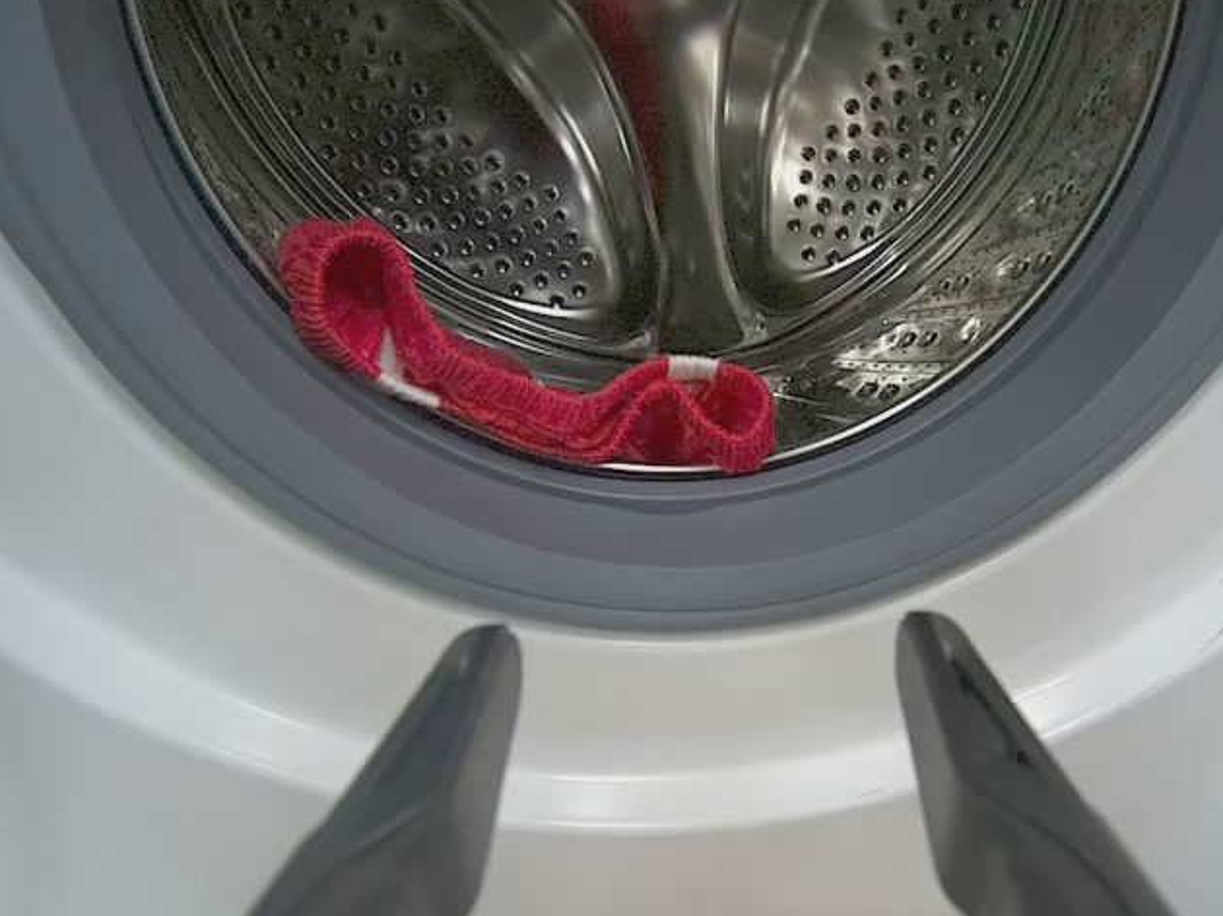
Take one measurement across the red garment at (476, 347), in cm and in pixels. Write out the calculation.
Real size ≈ 15.7 cm
Edge pixels: (280, 270), (764, 461)
Size in pixels = √((764 − 280)² + (461 − 270)²) = 520 px
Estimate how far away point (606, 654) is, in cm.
29.8
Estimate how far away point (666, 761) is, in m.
0.326
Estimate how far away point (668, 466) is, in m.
0.323
